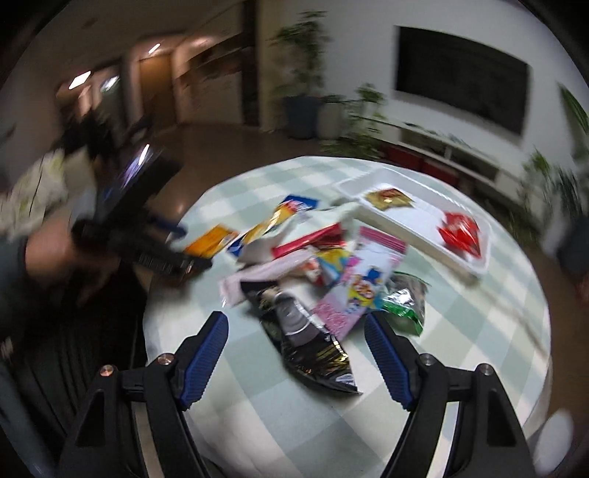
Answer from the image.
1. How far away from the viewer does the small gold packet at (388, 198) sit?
Around 0.362 metres.
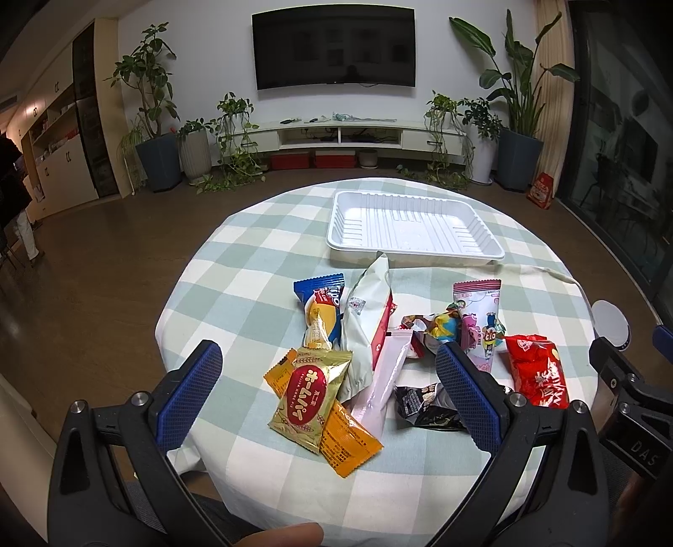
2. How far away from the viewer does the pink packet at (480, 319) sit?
Around 0.200 metres.
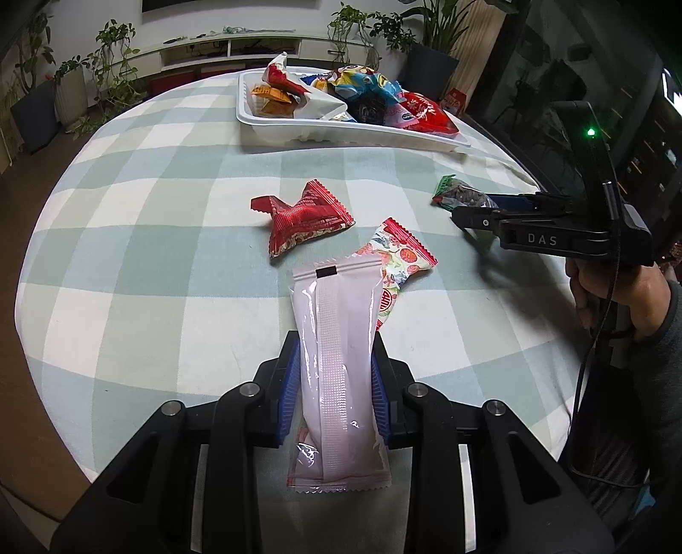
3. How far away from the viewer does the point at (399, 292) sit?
Around 0.157 metres.
